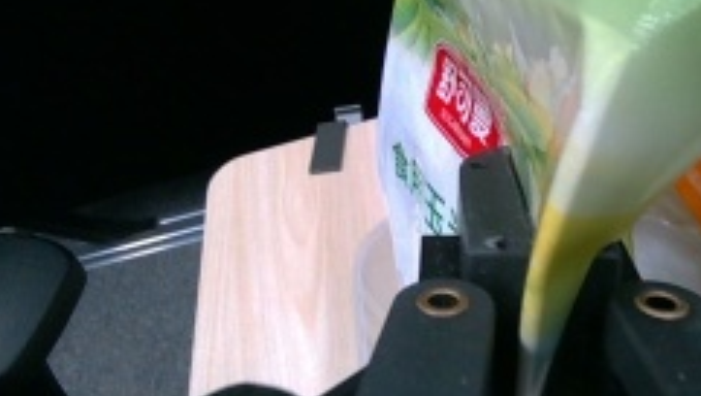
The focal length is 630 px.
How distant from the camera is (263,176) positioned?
17.39 inches

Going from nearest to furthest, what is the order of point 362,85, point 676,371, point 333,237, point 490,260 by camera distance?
point 676,371 < point 490,260 < point 333,237 < point 362,85

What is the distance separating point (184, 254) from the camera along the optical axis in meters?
1.331

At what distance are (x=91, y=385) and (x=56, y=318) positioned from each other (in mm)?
926

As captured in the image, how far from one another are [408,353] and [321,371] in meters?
0.288

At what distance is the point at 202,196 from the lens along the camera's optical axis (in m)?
1.301

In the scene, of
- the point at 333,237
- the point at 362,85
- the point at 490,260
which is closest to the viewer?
the point at 490,260

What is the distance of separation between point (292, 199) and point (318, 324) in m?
0.095

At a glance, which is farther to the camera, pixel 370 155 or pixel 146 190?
pixel 146 190

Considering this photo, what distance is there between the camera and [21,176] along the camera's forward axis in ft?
3.821

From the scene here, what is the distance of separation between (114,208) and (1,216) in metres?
0.182

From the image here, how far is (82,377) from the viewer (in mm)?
1225

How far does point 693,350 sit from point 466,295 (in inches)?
0.97

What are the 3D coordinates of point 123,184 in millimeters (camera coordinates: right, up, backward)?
(-394, 26, -1196)

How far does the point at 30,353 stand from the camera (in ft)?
1.160

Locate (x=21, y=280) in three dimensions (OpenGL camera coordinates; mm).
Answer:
(-173, -43, -373)

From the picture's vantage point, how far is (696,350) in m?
0.060

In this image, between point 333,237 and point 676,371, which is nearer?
point 676,371

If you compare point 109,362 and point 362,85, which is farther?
point 109,362

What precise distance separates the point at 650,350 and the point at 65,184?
1.242m

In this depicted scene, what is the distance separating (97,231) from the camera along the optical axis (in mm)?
1334

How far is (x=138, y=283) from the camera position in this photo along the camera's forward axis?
131.8 cm

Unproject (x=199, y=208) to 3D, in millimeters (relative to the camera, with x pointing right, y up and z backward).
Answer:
(-294, -18, -1332)
